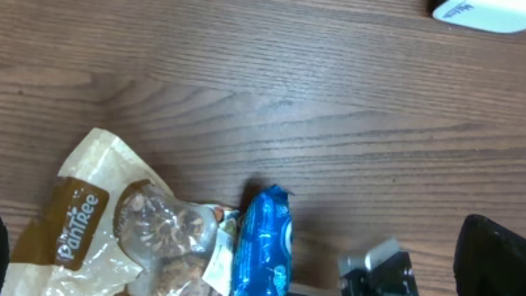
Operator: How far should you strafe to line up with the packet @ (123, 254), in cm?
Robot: left by 8.4
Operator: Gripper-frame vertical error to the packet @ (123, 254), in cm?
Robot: down by 20.3
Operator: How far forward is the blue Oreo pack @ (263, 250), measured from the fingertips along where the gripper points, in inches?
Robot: 7.3
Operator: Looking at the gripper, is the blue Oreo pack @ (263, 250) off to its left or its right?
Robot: right
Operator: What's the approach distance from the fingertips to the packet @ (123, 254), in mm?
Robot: 180
